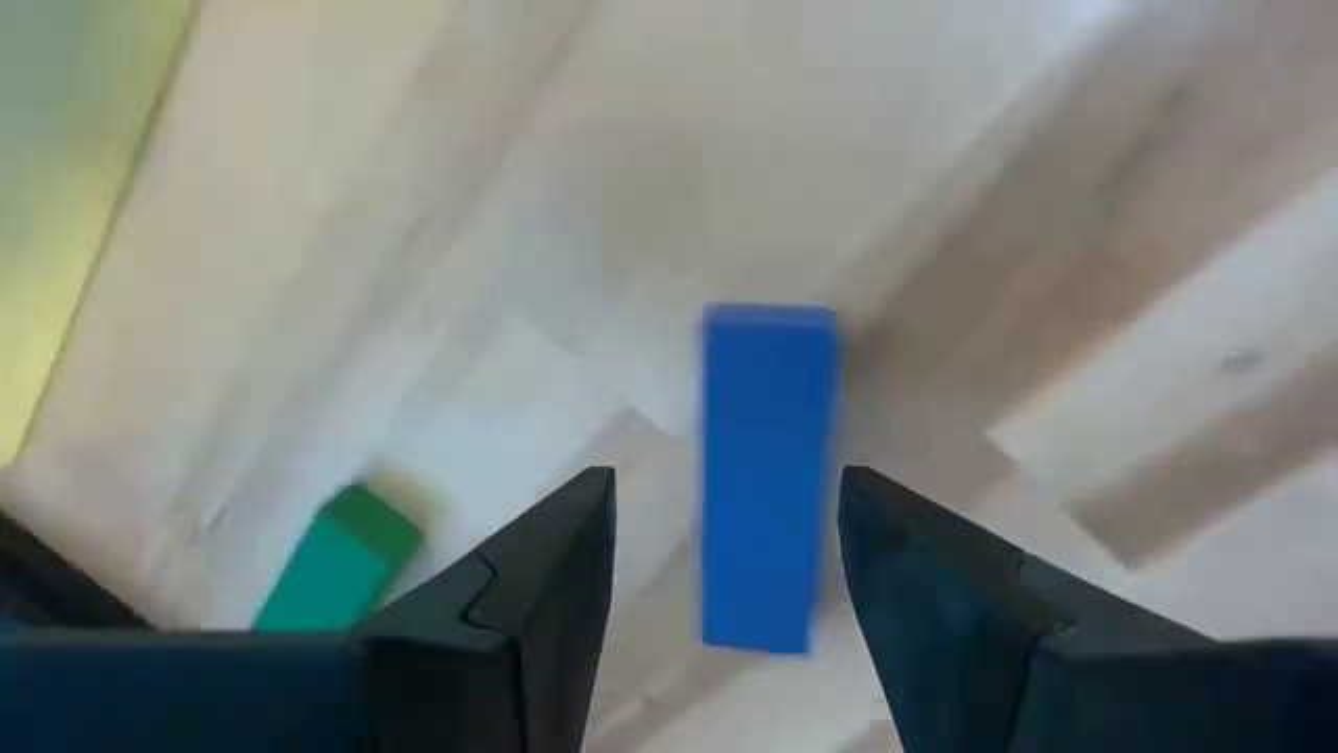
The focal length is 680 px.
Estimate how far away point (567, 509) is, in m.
0.086
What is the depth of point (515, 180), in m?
0.131
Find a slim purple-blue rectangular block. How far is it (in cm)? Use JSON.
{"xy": [768, 344], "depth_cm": 11.4}
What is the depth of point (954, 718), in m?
0.073
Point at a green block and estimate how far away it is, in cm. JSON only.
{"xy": [360, 542], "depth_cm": 15.8}
